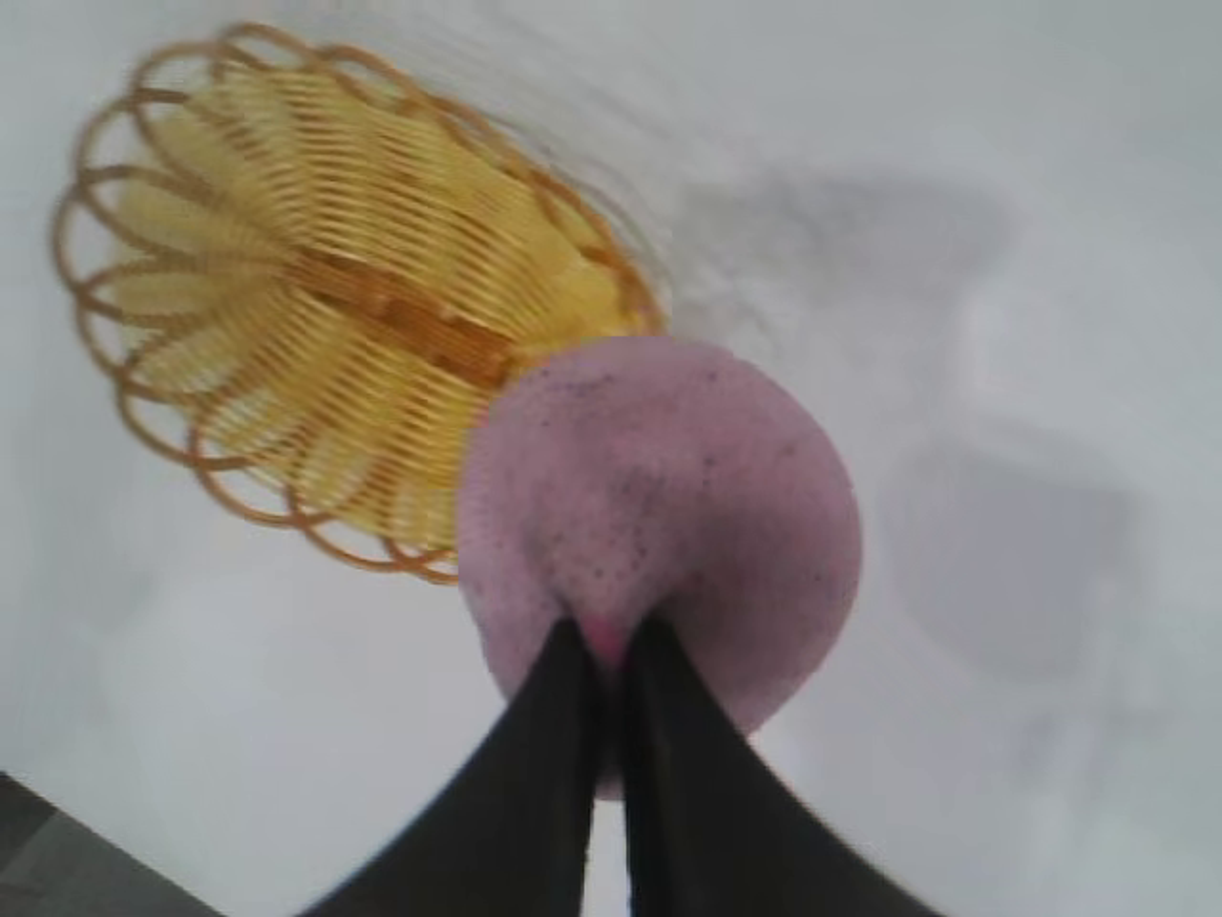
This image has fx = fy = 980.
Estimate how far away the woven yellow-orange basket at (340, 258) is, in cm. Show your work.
Actual size: about 12.3 cm
Opposite edges: (185, 464), (469, 109)
Apparent size = sqrt((469 - 185)^2 + (464 - 109)^2) = 455 px
Distance = focal length * actual size / apparent size = 980 * 12.3 / 455 = 26.5 cm
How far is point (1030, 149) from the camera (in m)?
0.242
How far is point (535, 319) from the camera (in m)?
0.260
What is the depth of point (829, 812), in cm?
27.2
